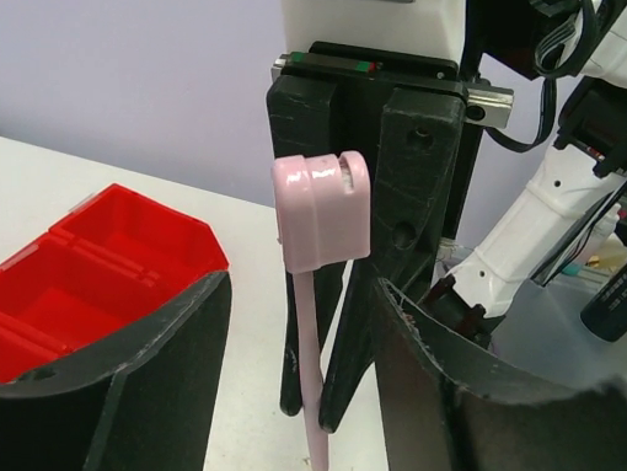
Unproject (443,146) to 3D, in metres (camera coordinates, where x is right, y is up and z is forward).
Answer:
(0.038, 0.026, 0.141)

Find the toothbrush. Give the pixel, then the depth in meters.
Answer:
(314, 348), 0.162 meters

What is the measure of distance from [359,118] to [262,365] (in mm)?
466

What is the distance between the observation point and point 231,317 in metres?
0.618

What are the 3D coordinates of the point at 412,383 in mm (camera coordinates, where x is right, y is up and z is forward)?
(17, -26, 84)

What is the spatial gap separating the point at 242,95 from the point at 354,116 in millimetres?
623

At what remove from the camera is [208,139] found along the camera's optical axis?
2.600 feet

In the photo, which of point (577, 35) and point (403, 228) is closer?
point (403, 228)

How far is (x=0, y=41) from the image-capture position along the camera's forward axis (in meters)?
0.709

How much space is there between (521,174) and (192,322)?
2.613ft

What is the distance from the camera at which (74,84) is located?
744 millimetres

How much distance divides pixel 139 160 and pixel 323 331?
0.713 metres

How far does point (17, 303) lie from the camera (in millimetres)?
523

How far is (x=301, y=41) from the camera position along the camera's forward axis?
0.530ft

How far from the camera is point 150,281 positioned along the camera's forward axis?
20.60 inches

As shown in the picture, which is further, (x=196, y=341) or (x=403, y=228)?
(x=403, y=228)

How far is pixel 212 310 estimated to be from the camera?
0.123m

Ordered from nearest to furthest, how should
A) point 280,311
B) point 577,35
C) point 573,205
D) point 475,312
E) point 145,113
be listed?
point 577,35 → point 573,205 → point 475,312 → point 280,311 → point 145,113
